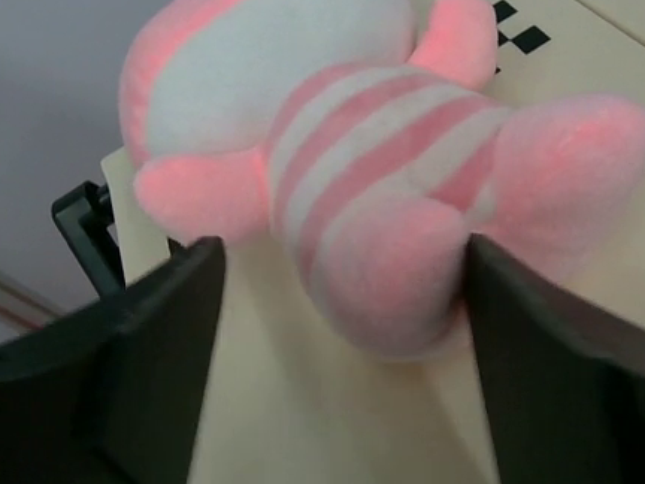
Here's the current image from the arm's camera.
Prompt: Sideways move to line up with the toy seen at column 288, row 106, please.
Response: Left by 1.6 centimetres

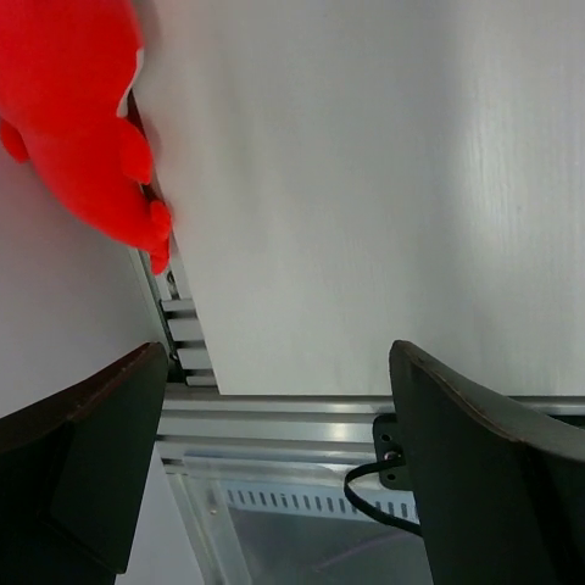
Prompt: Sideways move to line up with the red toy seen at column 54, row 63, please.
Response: Left by 11.9 centimetres

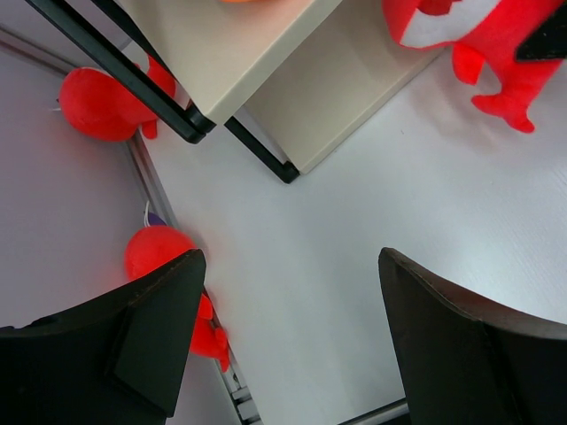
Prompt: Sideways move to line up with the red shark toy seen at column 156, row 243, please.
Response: Left by 17.9 centimetres

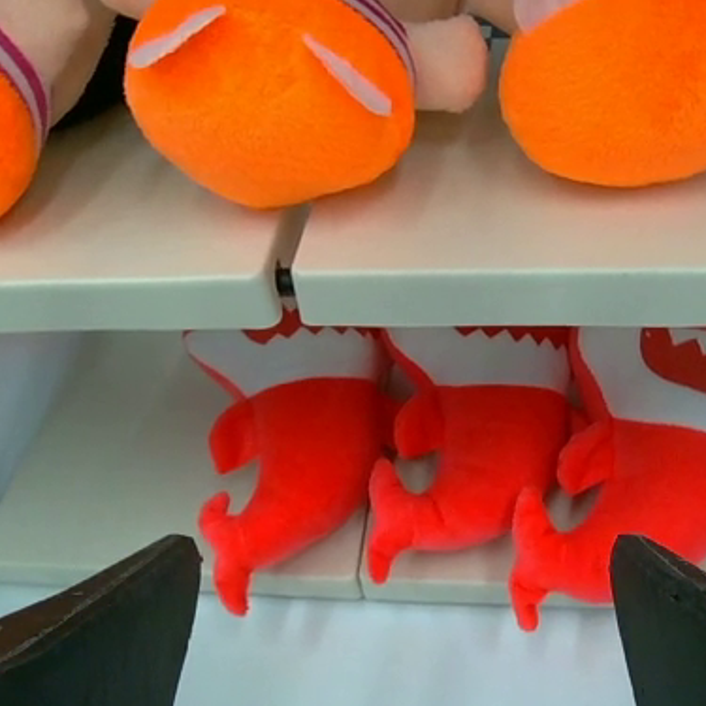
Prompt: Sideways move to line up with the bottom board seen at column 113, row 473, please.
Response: Left by 18.6 centimetres

